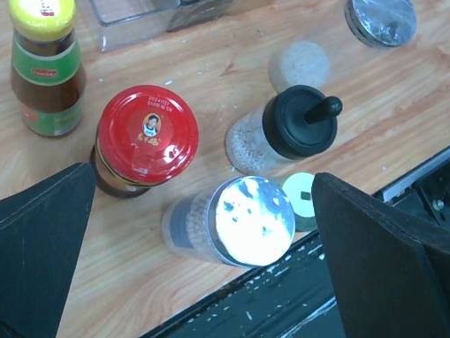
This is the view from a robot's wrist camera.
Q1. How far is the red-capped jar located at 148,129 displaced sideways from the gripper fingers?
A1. 3.6 cm left

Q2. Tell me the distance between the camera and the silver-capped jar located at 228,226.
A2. 23.4 cm

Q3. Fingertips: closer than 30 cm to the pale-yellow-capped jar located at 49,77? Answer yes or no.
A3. yes

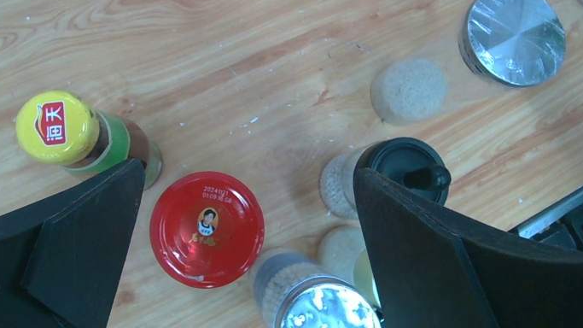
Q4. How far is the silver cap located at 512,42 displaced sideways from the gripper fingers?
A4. 16.6 cm right

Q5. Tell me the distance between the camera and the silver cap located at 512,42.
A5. 23.2 cm

